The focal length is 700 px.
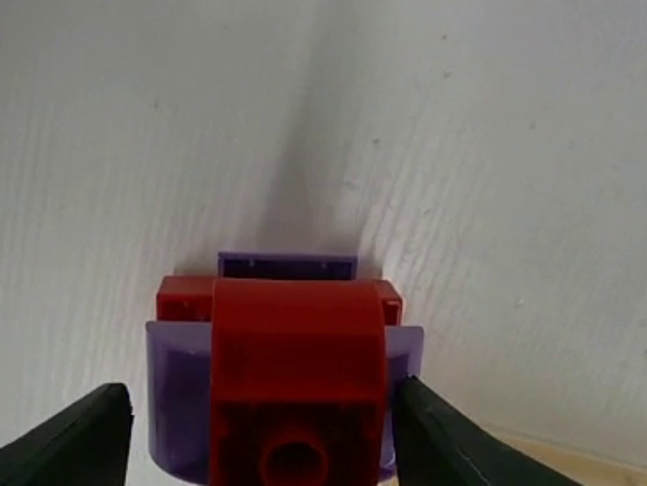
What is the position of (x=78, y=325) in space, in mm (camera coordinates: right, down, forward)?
(-70, 24, 197)

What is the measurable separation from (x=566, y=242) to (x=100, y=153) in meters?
0.133

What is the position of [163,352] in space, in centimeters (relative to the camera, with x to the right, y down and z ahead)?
(-3.4, 2.3, 14.6)

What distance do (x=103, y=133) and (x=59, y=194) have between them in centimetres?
2.1

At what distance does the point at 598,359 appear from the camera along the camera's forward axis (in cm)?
21.7

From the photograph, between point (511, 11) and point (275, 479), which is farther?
point (511, 11)

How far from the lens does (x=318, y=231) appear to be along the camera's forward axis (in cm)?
19.8

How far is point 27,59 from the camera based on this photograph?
0.587 ft

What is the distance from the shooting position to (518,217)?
0.203m

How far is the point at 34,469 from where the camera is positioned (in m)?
0.092

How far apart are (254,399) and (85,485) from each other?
37 millimetres

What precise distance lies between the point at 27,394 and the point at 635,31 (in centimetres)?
19.8

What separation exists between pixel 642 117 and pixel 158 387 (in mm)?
149

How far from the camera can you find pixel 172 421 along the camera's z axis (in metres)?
0.147

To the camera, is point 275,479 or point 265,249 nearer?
point 275,479

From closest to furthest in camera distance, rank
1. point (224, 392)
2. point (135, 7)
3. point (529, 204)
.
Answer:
point (224, 392) → point (135, 7) → point (529, 204)

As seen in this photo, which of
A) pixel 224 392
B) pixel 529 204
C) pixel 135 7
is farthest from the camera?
pixel 529 204

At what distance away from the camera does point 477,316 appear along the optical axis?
20.9 centimetres

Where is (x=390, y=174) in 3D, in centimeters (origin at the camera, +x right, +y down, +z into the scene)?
(1.8, -1.8, 19.6)

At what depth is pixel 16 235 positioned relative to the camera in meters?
0.189

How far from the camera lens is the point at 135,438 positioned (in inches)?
8.15

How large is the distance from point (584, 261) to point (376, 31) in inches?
3.52
